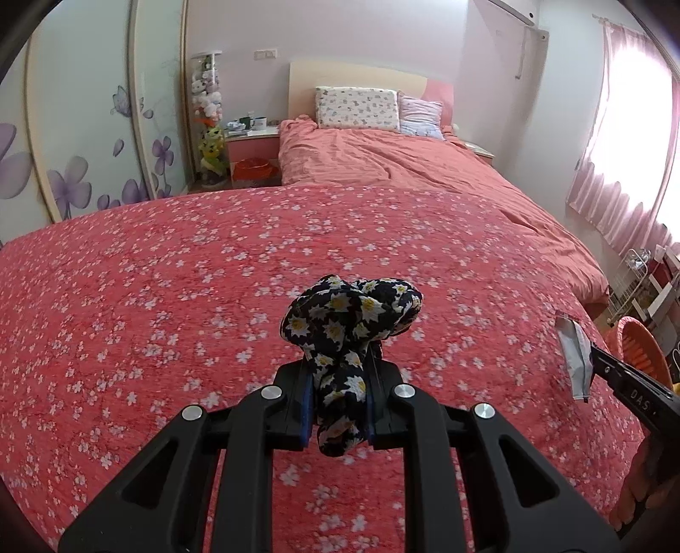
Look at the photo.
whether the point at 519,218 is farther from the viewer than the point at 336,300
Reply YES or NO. YES.
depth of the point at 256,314 7.8 inches or so.
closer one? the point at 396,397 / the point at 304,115 The point at 396,397, by the look of it.
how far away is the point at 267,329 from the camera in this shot Estimated at 7.4 inches.
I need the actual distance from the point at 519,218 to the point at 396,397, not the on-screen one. Estimated: 50.8 inches.
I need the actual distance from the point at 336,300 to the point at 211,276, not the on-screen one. Best guess: 6.8 inches.
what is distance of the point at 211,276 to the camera It's about 8.8 inches away.
